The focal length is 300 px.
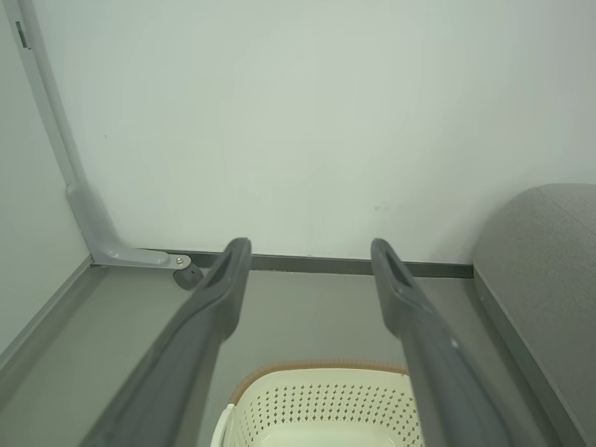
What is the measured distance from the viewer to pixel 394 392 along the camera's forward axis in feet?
1.498

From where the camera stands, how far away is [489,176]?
0.643 meters

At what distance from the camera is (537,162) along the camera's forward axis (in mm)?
623

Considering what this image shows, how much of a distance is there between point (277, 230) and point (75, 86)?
469 mm

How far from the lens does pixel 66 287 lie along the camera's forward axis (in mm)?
602

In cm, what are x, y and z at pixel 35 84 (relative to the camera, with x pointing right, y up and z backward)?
(-44.1, 23.4, -50.9)

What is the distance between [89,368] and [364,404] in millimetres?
495

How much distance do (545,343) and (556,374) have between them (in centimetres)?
5.1

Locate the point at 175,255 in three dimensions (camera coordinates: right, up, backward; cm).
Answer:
(-28.8, -7.6, -71.7)

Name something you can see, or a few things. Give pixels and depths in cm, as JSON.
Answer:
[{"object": "basket", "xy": [320, 403], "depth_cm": 47.5}]

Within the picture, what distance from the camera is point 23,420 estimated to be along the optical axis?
45.5cm

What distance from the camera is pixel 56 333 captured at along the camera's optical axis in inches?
22.91

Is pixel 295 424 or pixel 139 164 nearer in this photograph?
pixel 295 424

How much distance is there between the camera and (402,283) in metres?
0.104

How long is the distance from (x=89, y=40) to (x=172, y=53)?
0.137 m

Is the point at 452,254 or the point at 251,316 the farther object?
the point at 452,254

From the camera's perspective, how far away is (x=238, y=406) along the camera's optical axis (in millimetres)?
383

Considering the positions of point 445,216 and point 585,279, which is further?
point 445,216
